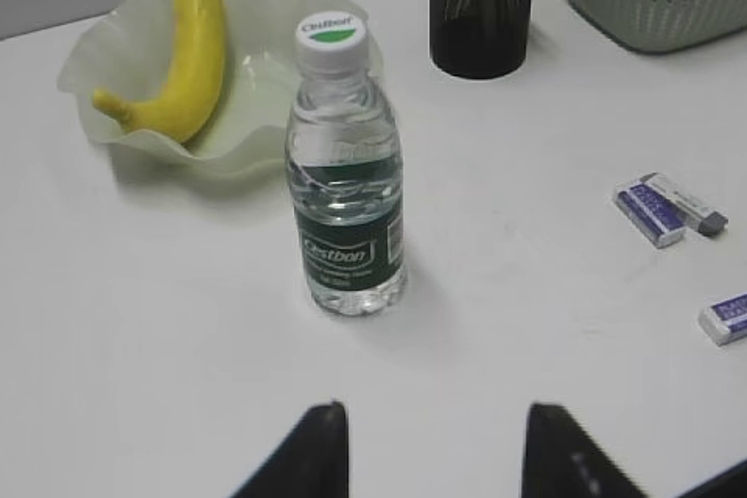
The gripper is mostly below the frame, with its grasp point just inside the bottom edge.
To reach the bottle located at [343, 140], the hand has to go left.
